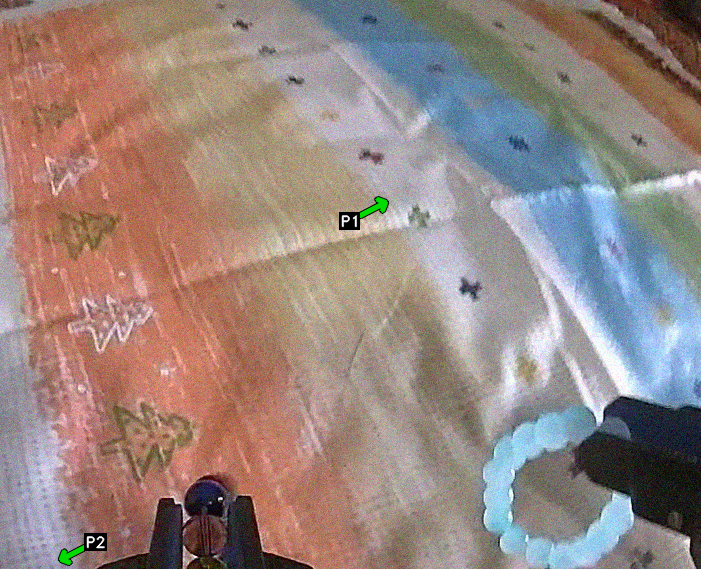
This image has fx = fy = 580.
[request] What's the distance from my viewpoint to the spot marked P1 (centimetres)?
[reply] Approximately 35.5 centimetres.
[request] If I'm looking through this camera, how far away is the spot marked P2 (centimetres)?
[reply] The spot marked P2 sits about 18.1 centimetres away.
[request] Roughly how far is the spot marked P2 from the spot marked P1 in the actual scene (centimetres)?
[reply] It comes to 26.7 centimetres.
